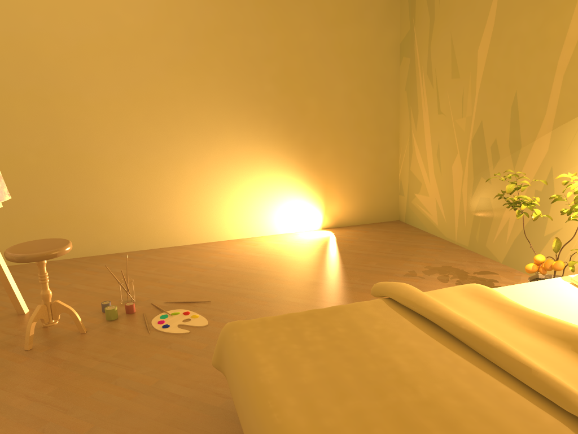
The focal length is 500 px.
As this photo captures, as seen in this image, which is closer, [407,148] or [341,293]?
[341,293]

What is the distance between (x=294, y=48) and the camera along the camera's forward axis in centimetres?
468

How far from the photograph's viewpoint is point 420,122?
15.6ft

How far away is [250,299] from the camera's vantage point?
133 inches

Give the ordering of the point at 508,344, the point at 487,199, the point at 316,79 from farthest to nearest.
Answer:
the point at 316,79 → the point at 487,199 → the point at 508,344

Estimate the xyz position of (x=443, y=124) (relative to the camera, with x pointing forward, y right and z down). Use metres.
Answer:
(4.41, 1.36, -0.82)

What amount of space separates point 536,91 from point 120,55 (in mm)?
3272

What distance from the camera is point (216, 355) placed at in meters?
1.98

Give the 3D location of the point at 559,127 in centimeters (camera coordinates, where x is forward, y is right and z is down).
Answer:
(320, 173, -57)

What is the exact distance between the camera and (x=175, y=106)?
4481 millimetres

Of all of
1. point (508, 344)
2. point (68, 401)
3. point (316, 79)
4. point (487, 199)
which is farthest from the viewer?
point (316, 79)

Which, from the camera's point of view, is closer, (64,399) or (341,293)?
(64,399)

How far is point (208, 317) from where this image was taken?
3.11m

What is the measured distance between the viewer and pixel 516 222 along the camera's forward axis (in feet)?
12.0

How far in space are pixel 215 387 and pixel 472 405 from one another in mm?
1286

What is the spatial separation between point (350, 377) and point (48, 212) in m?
3.64

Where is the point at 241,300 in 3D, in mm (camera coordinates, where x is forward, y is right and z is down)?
(3351, -315, 561)

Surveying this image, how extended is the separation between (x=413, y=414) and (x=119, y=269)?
3252 millimetres

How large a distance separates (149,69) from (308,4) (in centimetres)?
158

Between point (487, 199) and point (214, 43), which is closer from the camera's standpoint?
point (487, 199)

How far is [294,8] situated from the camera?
461cm

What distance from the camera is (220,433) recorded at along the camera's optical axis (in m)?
2.00

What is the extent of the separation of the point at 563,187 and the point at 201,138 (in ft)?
9.72
